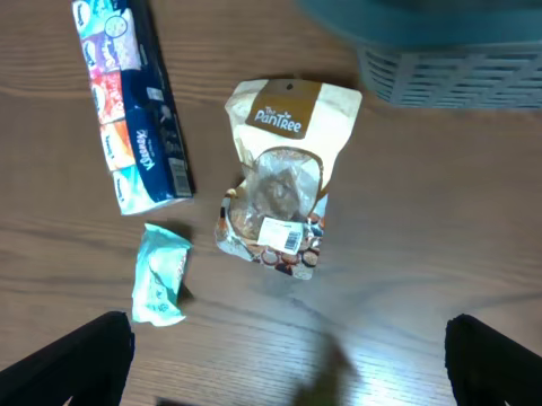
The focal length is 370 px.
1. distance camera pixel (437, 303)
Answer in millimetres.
403mm
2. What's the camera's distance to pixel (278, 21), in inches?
18in
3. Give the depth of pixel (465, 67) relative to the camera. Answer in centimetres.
21cm
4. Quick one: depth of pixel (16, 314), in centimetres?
53cm
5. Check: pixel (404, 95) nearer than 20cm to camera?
no
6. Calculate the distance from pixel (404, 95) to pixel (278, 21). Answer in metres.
0.20m
